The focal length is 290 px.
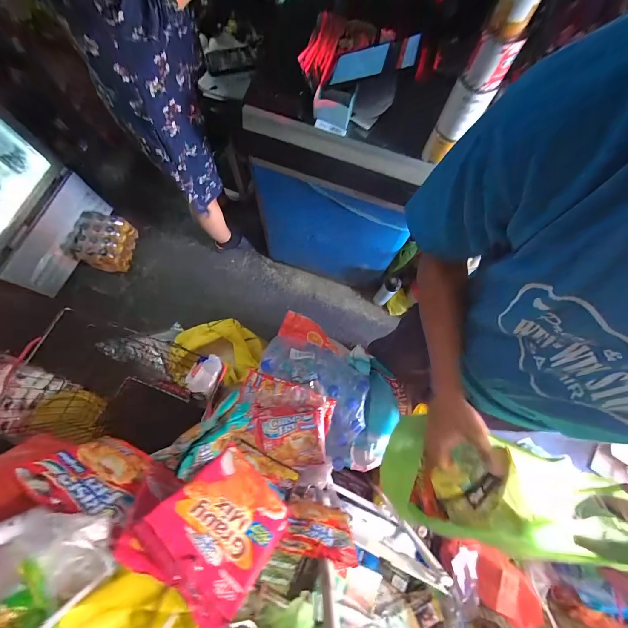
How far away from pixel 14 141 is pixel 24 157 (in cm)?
6.3

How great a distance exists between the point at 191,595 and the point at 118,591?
5.6 cm

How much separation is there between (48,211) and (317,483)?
1.732 metres

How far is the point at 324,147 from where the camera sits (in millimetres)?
697

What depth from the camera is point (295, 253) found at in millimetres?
1264

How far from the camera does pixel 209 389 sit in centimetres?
67.5

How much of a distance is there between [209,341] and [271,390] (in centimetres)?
30.4

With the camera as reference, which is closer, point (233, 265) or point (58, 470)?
point (58, 470)

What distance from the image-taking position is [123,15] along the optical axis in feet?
1.638

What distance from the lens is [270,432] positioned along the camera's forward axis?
0.657 meters

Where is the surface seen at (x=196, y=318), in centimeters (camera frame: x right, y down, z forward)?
(-57.8, 2.4, 143.5)

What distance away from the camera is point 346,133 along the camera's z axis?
2.348 ft

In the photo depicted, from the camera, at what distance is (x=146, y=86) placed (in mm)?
667

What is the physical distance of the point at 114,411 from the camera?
2.654 feet

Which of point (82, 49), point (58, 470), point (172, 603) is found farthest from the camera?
point (82, 49)

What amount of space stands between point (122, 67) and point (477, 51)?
0.701 meters

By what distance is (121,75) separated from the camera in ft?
2.112

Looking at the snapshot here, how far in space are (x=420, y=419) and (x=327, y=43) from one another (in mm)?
860

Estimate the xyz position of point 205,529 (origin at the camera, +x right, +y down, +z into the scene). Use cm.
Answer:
(-10.2, 20.3, 27.1)

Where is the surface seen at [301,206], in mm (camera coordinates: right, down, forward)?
(-41, -349, 952)

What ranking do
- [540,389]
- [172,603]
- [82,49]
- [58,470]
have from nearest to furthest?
[172,603] → [58,470] → [540,389] → [82,49]

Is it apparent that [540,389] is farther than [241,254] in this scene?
No
